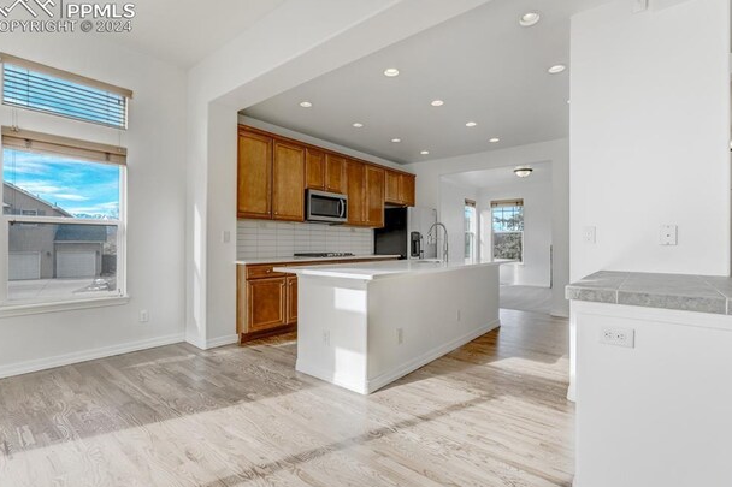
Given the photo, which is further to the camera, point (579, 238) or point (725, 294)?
point (579, 238)

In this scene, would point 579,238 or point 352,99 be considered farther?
point 352,99

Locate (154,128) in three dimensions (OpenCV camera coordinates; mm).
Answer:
(-2147, -1175, 3725)

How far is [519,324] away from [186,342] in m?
4.11

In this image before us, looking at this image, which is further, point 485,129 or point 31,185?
point 485,129

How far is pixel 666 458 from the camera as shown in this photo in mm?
1191

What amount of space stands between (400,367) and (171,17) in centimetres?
342

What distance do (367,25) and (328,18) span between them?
1.17 feet

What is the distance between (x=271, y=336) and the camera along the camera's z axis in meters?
4.27

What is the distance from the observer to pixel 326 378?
2.83 metres

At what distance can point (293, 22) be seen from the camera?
2.76 m

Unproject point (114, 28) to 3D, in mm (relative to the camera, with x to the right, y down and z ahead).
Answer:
(-2175, -1869, 3188)

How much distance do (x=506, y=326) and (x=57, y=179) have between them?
5013mm

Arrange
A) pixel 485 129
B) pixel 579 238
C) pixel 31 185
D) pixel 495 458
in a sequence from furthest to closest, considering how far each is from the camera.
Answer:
pixel 485 129 > pixel 31 185 > pixel 579 238 > pixel 495 458

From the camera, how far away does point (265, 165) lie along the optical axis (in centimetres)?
440

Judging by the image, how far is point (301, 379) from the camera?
285 cm

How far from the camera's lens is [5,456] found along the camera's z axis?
5.97 ft

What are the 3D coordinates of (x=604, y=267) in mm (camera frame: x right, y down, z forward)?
(1490, 150, 2250)

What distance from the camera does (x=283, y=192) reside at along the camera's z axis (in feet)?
15.2

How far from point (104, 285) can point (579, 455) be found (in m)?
3.91

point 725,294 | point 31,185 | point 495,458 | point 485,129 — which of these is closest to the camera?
point 725,294

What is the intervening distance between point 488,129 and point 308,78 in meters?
2.87

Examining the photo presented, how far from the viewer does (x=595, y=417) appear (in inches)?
51.8
